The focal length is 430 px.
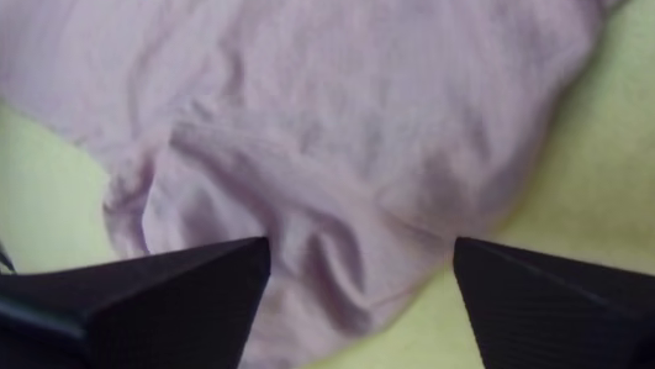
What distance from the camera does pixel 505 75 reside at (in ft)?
0.38

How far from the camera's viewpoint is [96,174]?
23.8cm

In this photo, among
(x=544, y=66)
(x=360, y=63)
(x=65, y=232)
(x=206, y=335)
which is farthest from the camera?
(x=65, y=232)

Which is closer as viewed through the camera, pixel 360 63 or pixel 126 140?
pixel 360 63

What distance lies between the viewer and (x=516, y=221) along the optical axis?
125mm

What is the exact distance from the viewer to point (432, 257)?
0.14 m

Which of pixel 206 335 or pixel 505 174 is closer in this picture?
pixel 206 335

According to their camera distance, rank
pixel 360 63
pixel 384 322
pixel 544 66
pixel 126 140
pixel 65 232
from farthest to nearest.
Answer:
pixel 65 232
pixel 126 140
pixel 384 322
pixel 360 63
pixel 544 66

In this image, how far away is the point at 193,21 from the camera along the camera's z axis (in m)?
0.17

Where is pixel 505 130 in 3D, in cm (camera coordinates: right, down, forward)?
(5.4, -1.6, 12.0)

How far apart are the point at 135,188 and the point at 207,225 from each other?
0.174ft

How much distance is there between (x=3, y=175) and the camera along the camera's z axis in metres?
0.36

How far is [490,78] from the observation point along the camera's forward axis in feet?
0.39

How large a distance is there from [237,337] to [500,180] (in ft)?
0.29

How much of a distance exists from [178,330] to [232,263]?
23 millimetres

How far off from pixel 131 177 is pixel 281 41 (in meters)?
0.10

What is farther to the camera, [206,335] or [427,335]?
[427,335]

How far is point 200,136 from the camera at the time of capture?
17.9cm

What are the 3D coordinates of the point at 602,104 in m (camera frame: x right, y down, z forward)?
(0.080, -0.022, 0.103)

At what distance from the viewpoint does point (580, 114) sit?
0.353ft

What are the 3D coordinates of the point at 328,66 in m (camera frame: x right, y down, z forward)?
(0.000, -0.041, 0.144)

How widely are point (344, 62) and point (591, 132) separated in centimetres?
8.4

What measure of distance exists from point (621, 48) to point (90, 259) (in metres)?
0.33
